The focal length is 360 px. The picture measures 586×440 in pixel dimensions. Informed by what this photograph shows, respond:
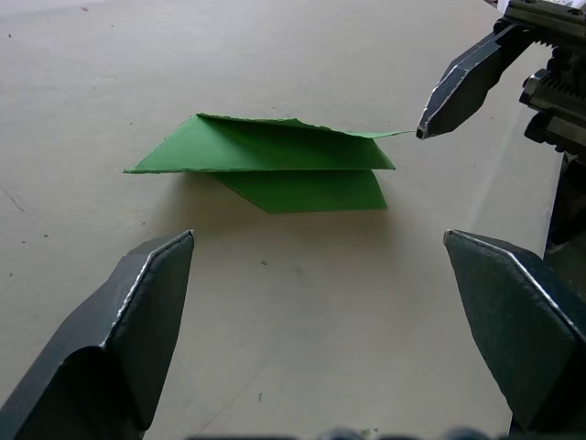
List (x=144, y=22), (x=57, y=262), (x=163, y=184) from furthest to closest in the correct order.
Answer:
(x=144, y=22), (x=163, y=184), (x=57, y=262)

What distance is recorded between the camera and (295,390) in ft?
0.45

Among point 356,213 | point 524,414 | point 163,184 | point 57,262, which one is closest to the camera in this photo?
point 524,414

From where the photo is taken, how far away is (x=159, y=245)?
83mm

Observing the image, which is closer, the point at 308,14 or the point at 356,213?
the point at 356,213

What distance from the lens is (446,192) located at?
0.24 m

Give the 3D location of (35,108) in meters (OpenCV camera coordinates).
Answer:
(-0.124, -0.053, 0.172)

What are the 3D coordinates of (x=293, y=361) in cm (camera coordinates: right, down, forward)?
(0.0, 5.7, 14.4)

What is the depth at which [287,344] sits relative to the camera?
0.483ft

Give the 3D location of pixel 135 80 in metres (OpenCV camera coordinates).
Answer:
(-0.090, -0.079, 0.205)

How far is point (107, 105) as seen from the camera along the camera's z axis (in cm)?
18.8

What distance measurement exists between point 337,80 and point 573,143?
16.6cm

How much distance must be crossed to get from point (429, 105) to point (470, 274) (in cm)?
9.1

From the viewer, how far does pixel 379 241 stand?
0.645 ft

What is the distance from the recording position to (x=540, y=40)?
0.544ft

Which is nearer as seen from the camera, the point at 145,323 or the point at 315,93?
the point at 145,323

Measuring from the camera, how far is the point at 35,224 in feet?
0.46

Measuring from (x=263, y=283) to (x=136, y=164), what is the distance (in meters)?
0.08

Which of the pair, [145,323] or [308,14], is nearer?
[145,323]

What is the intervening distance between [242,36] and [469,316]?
25.6 cm

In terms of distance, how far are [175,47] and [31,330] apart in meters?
0.19

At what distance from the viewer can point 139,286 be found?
0.07 m
